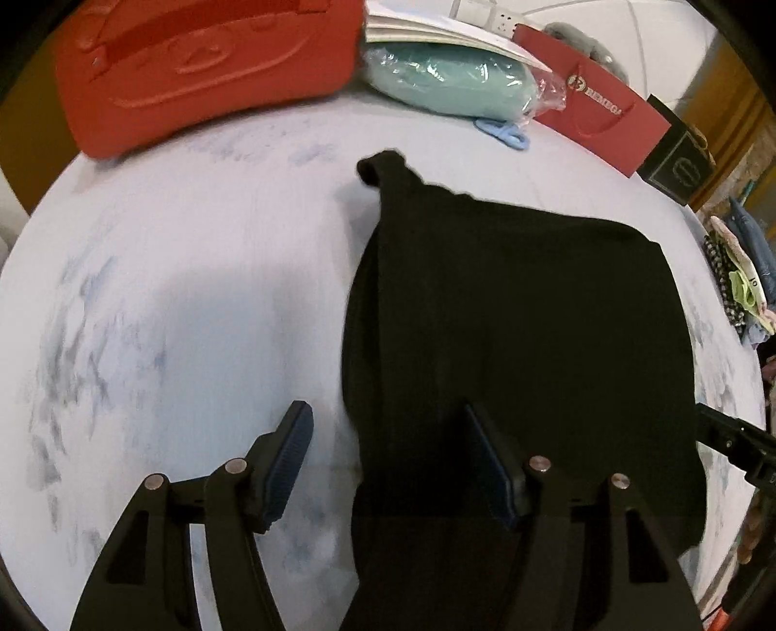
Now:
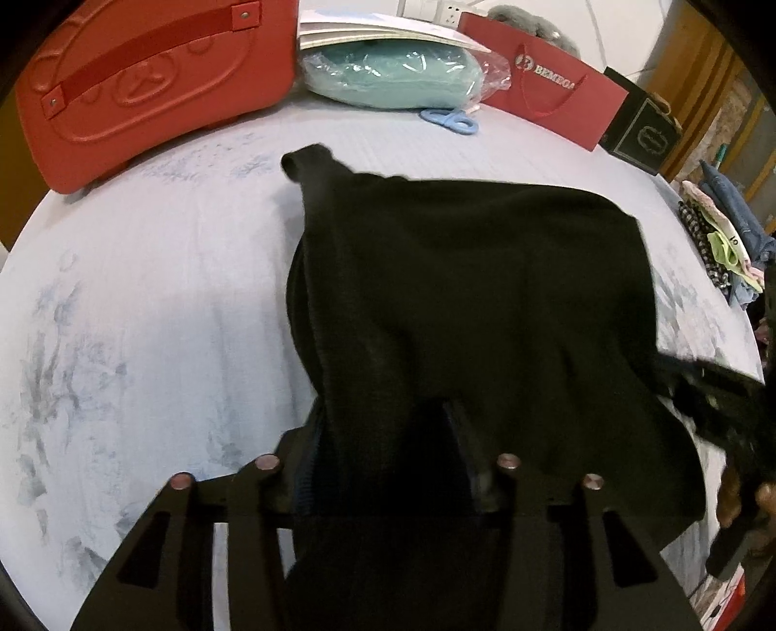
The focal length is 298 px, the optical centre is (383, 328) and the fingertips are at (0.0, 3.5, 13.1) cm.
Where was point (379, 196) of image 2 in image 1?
[448, 211]
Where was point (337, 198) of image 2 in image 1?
[411, 208]
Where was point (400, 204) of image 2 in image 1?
[466, 220]
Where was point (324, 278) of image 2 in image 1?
[394, 286]
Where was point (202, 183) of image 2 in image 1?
[256, 166]
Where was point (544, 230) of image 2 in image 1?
[590, 258]
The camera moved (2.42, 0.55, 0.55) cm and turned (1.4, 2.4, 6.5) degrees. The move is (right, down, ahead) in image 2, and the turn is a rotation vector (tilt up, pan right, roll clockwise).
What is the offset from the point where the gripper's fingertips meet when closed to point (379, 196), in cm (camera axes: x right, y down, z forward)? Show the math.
Same point in image 1: (448, 211)
Lens distortion: too large to triangulate
Depth ≈ 16.6 cm
Right of the camera ≈ -0.3 cm
Down from the camera ≈ -7.9 cm
Offset = (right, down, depth) - fingertips = (-0.3, -7.9, 16.6) - (0.0, 3.5, 13.1) = (-0.3, -11.4, 3.5) cm
Between the fingers? no
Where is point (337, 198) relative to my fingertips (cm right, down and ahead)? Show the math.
Same point in image 1: (411, 208)
Lens distortion: too large to triangulate
Depth ≈ 14.9 cm
Right of the camera ≈ -2.5 cm
Down from the camera ≈ -7.0 cm
Offset = (right, down, depth) - fingertips = (-2.5, -7.0, 14.9) - (0.0, 3.5, 13.1) = (-2.5, -10.5, 1.8) cm
Between the fingers? no
